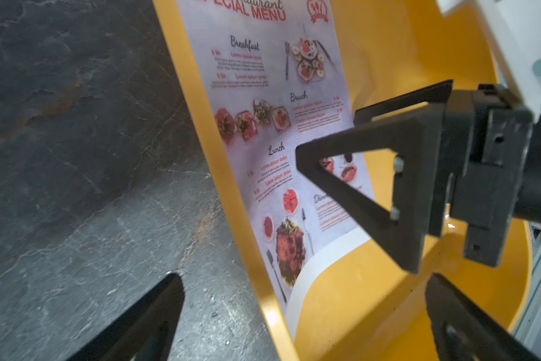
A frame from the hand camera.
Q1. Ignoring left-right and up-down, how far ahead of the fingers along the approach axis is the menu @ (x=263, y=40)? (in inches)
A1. 5.3 in

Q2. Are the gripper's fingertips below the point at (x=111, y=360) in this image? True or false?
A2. false

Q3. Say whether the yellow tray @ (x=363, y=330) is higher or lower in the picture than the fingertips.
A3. lower

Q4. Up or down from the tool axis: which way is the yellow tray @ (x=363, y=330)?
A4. down

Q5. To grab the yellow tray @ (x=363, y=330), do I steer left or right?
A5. right

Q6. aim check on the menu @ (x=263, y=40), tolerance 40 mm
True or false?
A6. false

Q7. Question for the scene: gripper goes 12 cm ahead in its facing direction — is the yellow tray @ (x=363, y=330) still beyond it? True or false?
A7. false

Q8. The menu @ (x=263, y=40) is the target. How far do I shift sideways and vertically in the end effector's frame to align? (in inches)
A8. left 1.1 in, up 2.8 in

